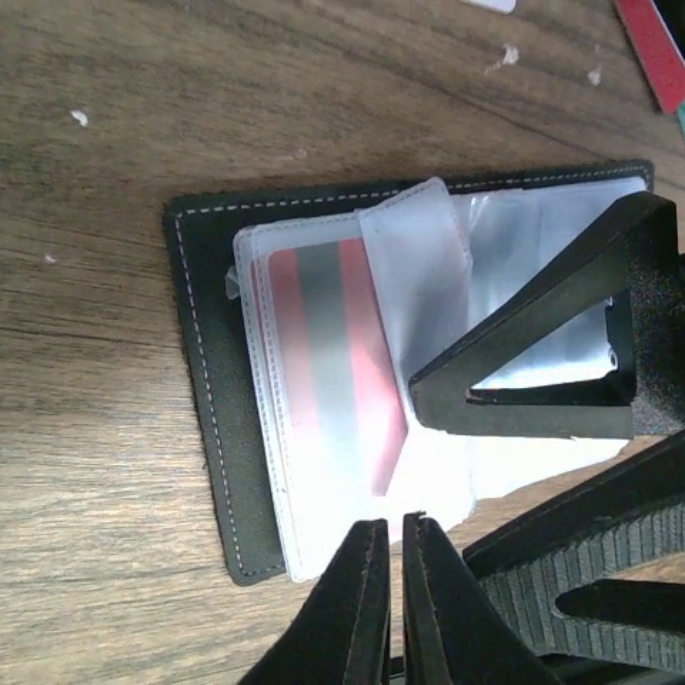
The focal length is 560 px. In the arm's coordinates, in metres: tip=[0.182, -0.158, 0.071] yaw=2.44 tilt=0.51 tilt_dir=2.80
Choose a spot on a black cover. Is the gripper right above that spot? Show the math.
Black cover: at (210, 387)
Going straight down, the gripper lands at: (297, 436)
Gap right in the image ≈ -0.018 m
Gap up in the image ≈ 0.014 m
Image right, in the arm's axes = (cos(yaw), sin(yaw)) = (cos(2.44), sin(2.44)) = (-0.764, 0.645)
Image up, in the arm's axes = (-sin(yaw), cos(yaw)) = (-0.645, -0.764)
Move = gap right × image right + gap up × image up = -0.018 × (-0.764, 0.645) + 0.014 × (-0.645, -0.764) = (0.005, -0.022) m
New position = tip + move = (0.182, -0.158) + (0.005, -0.022) = (0.187, -0.180) m
Length of the move = √(0.005² + (-0.022)²) = 0.023 m
Lined up (within 0.02 m)? 0.023 ≥ 0.02, so no
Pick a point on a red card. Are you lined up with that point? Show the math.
Red card: at (358, 358)
Going straight down, the gripper lands at: (297, 436)
Gap right in the image ≈ 0.017 m
Gap up in the image ≈ 0.018 m
Image right, in the arm's axes = (cos(yaw), sin(yaw)) = (cos(2.44), sin(2.44)) = (-0.764, 0.645)
Image up, in the arm's axes = (-sin(yaw), cos(yaw)) = (-0.645, -0.764)
Move = gap right × image right + gap up × image up = 0.017 × (-0.764, 0.645) + 0.018 × (-0.645, -0.764) = (-0.025, -0.003) m
New position = tip + move = (0.182, -0.158) + (-0.025, -0.003) = (0.157, -0.161) m
Length of the move = √((-0.025)² + (-0.003)²) = 0.025 m
Lined up (within 0.02 m)? 0.025 ≥ 0.02, so no
